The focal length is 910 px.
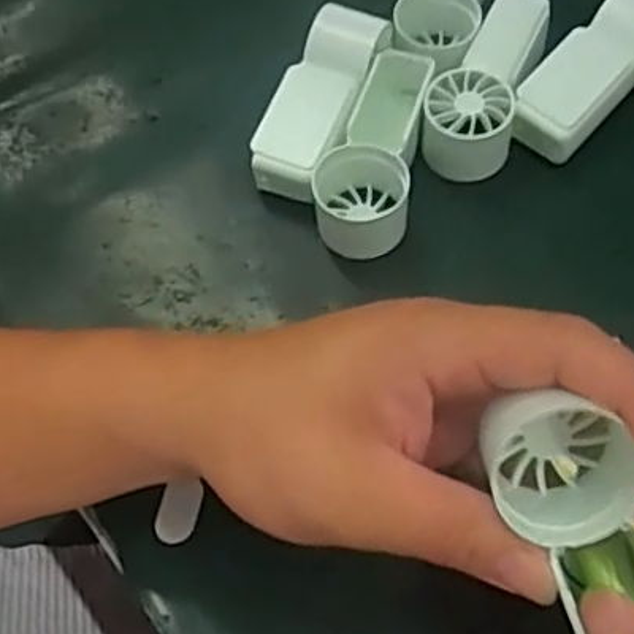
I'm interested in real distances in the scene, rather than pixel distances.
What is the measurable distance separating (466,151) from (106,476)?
0.203 metres

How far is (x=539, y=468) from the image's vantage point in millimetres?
262

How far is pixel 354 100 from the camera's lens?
0.396 meters

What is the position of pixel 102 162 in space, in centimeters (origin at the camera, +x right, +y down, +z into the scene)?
(-10.0, -7.2, 42.9)

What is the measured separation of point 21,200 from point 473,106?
209 millimetres

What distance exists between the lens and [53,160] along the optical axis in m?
0.425

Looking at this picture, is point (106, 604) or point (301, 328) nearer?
point (301, 328)

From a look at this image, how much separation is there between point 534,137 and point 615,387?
0.199 m

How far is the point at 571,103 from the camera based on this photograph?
0.393 metres

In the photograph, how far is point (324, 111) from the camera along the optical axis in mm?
395

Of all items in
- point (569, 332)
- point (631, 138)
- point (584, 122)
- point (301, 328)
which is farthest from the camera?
point (631, 138)

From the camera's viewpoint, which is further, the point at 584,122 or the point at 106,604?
the point at 106,604

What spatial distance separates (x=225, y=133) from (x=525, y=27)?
146 millimetres

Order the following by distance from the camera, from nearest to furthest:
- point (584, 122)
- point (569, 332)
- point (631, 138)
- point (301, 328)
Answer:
point (569, 332), point (301, 328), point (584, 122), point (631, 138)

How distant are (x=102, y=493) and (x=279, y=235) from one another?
0.151 meters

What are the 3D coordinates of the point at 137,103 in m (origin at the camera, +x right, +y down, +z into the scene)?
(-0.086, -0.102, 0.439)

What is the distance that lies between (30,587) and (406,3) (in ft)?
1.150

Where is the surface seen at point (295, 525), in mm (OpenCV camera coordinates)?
(-6, 57, 249)

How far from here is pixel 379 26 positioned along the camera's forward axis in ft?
1.329

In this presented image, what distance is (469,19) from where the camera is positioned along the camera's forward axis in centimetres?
42.2

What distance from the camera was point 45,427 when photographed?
28.8 cm

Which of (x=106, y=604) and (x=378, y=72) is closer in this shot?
(x=378, y=72)

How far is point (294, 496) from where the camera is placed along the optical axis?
0.245 meters
